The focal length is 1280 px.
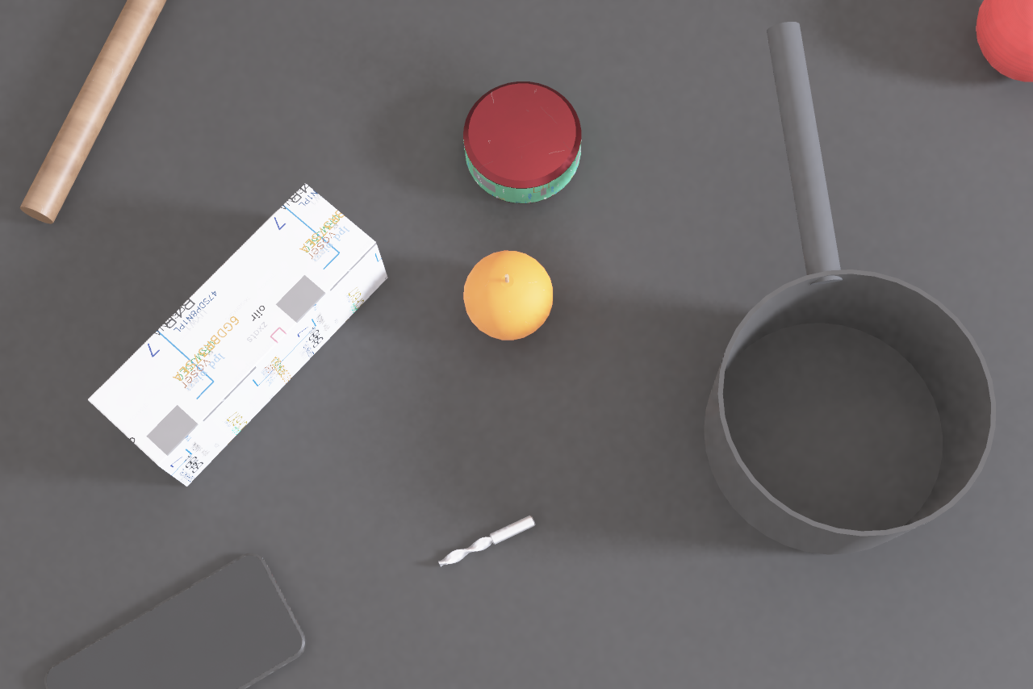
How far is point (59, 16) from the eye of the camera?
99.0 centimetres

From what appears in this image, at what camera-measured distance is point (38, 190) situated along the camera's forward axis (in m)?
0.917

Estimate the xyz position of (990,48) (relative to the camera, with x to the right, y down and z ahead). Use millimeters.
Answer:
(341, -214, 920)

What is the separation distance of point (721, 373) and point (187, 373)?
34.3cm

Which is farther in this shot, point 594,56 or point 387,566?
point 594,56

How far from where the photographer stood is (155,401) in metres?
0.823

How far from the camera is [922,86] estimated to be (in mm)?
956

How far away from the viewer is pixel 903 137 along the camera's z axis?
37.14 inches

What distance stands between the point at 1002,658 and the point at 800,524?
18.0 centimetres

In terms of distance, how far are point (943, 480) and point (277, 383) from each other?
0.453 meters

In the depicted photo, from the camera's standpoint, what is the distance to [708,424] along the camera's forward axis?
0.848 m

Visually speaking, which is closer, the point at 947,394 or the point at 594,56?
the point at 947,394

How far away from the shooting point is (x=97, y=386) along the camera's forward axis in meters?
0.899

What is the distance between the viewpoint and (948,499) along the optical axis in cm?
78.2

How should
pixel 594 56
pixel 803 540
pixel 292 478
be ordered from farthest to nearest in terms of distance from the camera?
pixel 594 56
pixel 292 478
pixel 803 540

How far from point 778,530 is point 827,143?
30.1 centimetres

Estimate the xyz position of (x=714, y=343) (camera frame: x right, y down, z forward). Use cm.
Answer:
(13.9, -0.1, 89.9)

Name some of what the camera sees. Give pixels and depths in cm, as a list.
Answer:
- pot [842, 381]: 88.4 cm
